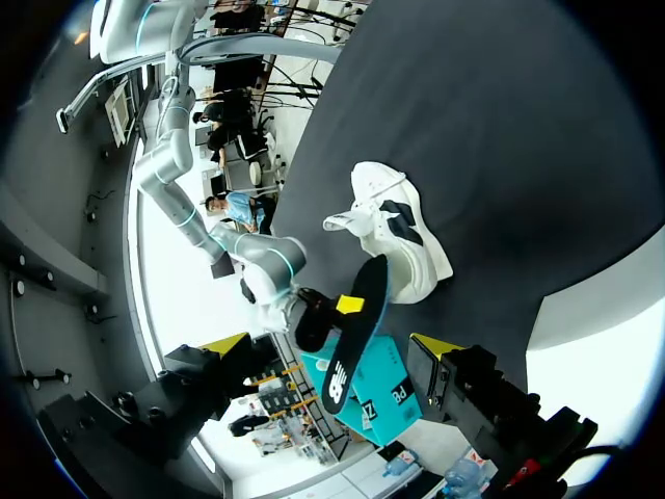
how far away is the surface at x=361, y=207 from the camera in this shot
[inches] 14.5 in
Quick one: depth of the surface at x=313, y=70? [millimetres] 1559 mm
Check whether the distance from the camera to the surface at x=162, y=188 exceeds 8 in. yes
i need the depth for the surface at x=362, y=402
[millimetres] 430 mm
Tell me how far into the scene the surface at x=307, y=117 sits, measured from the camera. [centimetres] 198.4 cm
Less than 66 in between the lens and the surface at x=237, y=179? no
